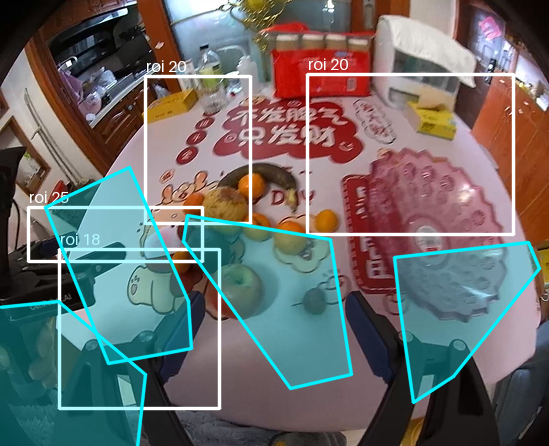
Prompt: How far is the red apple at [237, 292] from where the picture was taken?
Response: As far as I can tell, the red apple at [237, 292] is 0.219 metres from the camera.

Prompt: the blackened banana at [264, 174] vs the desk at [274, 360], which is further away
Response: When the blackened banana at [264, 174] and the desk at [274, 360] are compared by camera distance, the farther is the blackened banana.

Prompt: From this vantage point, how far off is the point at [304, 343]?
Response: Relative to the camera, the point at [304, 343] sits at a depth of 0.233 metres.

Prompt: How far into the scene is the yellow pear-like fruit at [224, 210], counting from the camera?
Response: The distance from the camera to the yellow pear-like fruit at [224, 210] comes out to 0.269 metres.

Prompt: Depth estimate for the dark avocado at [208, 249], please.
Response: Relative to the camera, the dark avocado at [208, 249] sits at a depth of 0.257 metres.

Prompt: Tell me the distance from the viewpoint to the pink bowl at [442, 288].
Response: Looking through the camera, the pink bowl at [442, 288] is about 0.213 metres away.

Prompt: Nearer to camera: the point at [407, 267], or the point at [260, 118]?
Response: The nearer to the camera, of the point at [407, 267] and the point at [260, 118], is the point at [407, 267].

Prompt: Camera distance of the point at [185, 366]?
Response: The range from the camera to the point at [185, 366] is 0.227 metres.

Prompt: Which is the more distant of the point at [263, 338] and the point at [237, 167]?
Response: Measured from the camera, the farther of the point at [263, 338] and the point at [237, 167] is the point at [237, 167].

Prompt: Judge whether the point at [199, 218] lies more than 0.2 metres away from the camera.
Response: Yes.

